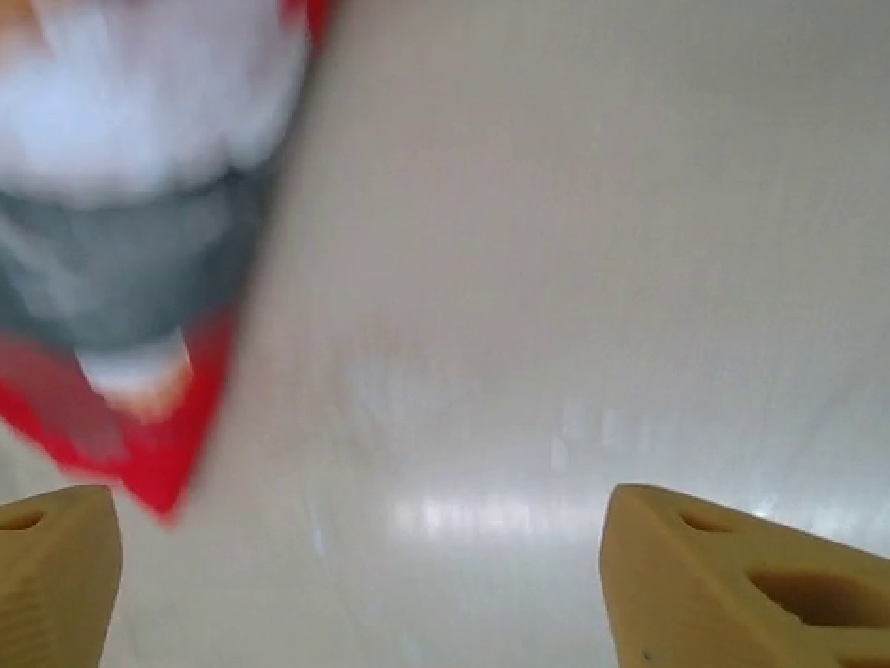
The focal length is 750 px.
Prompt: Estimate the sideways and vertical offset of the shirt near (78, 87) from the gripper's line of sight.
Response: 71 millimeters left and 26 millimeters up.

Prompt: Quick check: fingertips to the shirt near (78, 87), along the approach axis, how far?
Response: Approx. 113 millimeters.

